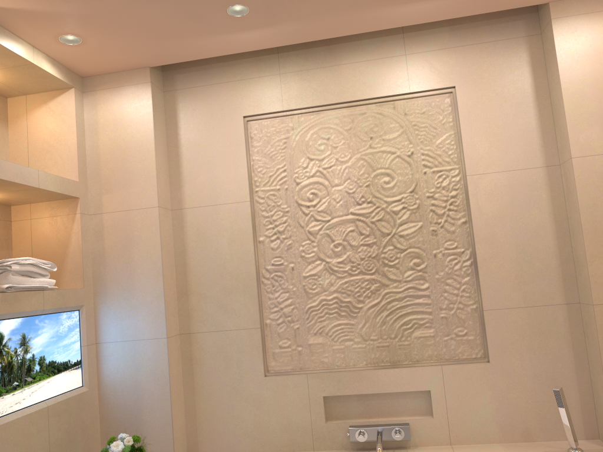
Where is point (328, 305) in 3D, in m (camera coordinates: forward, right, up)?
(2.58, 0.13, -0.39)

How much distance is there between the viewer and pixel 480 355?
2440 mm

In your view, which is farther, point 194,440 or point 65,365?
point 194,440

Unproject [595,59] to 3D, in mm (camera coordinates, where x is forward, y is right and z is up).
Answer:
(2304, 1295, 737)

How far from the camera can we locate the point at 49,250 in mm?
2569

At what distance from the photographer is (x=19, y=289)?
2.09m

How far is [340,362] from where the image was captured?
8.34 feet

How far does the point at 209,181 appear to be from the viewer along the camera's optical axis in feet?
8.87

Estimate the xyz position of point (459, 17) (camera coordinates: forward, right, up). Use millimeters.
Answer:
(2568, 775, 1024)

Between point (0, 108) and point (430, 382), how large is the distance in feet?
8.21

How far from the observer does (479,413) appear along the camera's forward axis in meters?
2.40

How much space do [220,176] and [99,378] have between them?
1.16 m

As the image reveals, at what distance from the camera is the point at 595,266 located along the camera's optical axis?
87.8 inches

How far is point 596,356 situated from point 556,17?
1.51 m

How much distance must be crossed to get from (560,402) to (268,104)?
1.91m

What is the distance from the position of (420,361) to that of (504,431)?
0.47 m

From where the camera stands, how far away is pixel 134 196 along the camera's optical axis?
8.54 feet

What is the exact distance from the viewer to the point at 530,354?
7.82ft

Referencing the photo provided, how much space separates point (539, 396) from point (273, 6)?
2075mm

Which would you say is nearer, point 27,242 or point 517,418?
point 517,418

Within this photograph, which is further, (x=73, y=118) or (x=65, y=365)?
(x=73, y=118)
